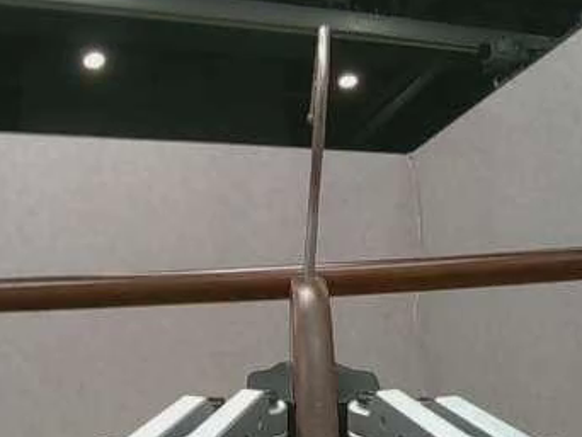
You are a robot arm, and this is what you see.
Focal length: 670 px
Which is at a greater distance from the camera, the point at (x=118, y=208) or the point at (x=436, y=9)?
I think the point at (x=436, y=9).
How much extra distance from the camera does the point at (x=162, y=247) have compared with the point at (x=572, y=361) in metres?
0.28 m behind.
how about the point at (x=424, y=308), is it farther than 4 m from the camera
no
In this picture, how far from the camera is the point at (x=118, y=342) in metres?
It's roughly 1.58 m from the lens.
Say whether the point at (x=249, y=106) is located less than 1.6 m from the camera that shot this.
no
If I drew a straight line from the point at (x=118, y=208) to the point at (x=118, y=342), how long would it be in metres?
About 0.32 m, straight-line.
